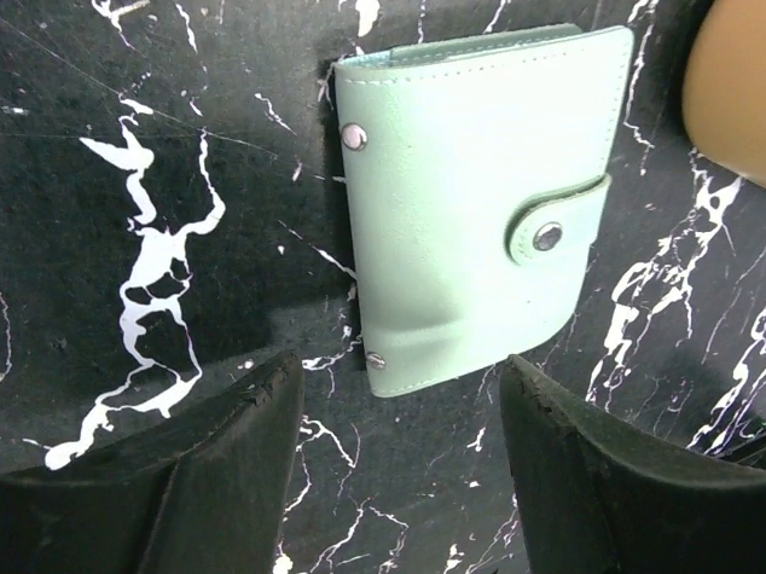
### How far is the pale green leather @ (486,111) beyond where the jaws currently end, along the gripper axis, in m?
Roughly 0.03 metres

